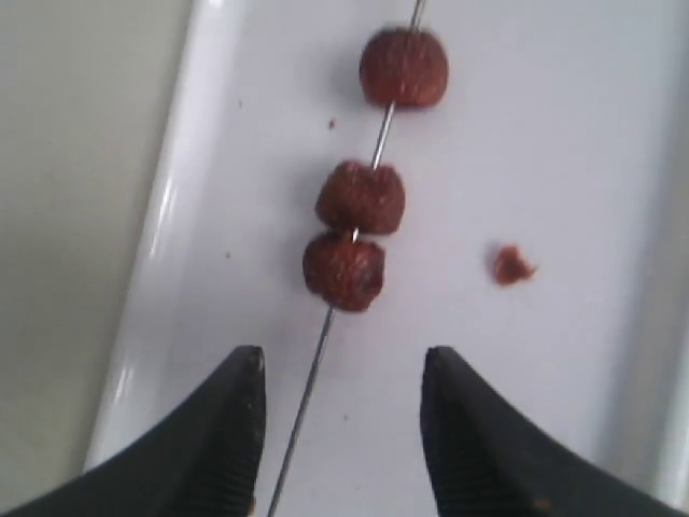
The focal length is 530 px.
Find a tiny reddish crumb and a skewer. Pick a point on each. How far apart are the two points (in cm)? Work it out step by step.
Tiny reddish crumb: pixel (510, 268), depth ≈ 15.6 cm
Skewer: pixel (417, 16), depth ≈ 17.5 cm
Difference in the image plane ≈ 8.5 cm
Depth difference = 17.5 - 15.6 = 1.9 cm
Total distance = √(difference in the image plane² + depth difference²) = √(8.5² + 1.9²) = 8.7 cm
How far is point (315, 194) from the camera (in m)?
0.188
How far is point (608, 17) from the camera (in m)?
0.149
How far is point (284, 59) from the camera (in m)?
0.200
